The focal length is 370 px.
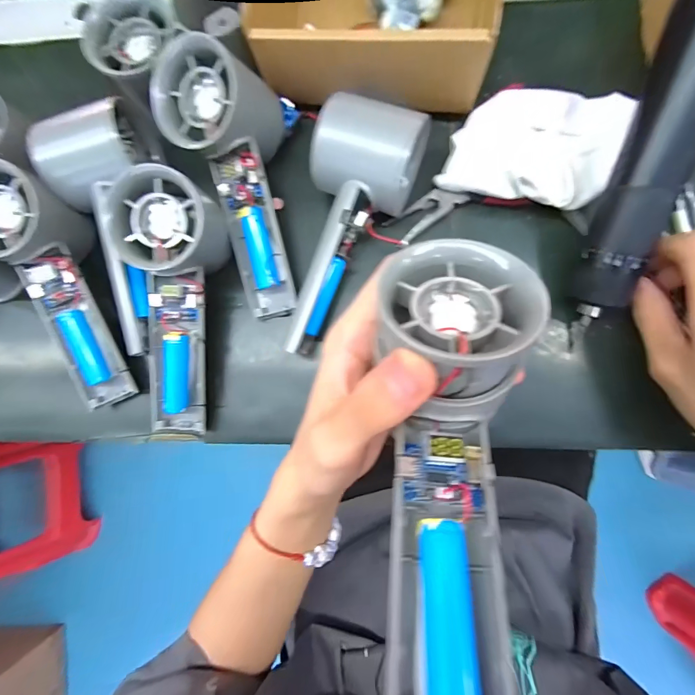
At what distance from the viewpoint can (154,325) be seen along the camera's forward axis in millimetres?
241

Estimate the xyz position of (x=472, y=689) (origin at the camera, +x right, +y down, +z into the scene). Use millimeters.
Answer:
(34, 93, 101)

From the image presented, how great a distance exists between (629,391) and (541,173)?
0.486ft

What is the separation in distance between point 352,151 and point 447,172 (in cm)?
6.9

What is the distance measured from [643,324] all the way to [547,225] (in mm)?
83

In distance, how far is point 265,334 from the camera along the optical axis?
0.848 feet

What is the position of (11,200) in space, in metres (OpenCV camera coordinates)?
(-0.203, -0.089, 0.225)

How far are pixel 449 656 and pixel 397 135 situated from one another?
0.730ft

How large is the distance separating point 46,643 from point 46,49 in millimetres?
1243

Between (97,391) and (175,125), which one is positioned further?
(97,391)

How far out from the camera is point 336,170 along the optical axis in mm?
217

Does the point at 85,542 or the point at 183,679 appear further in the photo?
the point at 85,542

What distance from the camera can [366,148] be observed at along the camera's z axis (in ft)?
0.671

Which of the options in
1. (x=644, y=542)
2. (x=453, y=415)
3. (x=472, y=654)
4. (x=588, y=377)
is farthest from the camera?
(x=644, y=542)

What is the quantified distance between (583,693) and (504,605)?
0.204 m

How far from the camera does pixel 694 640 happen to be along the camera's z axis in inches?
32.08

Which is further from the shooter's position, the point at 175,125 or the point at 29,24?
the point at 29,24

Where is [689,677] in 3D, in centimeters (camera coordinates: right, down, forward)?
(78.4, 75.8, 85.4)

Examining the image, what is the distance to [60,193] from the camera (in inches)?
9.17

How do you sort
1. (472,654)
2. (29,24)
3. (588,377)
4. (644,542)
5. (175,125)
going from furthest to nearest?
1. (644,542)
2. (29,24)
3. (588,377)
4. (175,125)
5. (472,654)

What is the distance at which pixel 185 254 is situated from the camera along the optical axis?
0.688 ft

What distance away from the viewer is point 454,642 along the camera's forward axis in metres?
0.107

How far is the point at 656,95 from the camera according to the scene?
0.613ft
